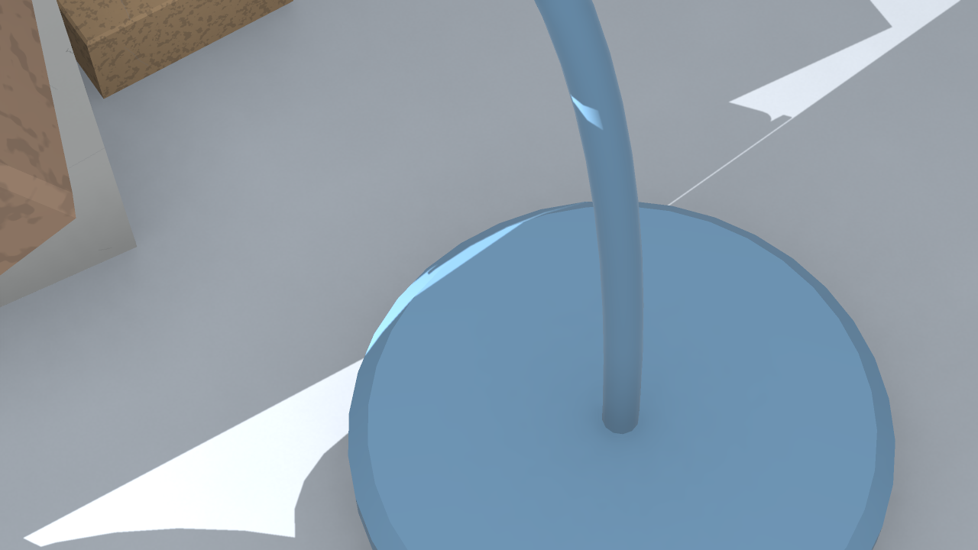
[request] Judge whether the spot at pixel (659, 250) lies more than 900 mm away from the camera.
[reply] no
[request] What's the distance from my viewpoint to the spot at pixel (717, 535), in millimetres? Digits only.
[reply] 431
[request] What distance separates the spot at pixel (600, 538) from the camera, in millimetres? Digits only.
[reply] 431
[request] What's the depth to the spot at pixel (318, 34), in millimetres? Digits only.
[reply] 532
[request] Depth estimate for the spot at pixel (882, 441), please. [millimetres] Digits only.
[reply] 444
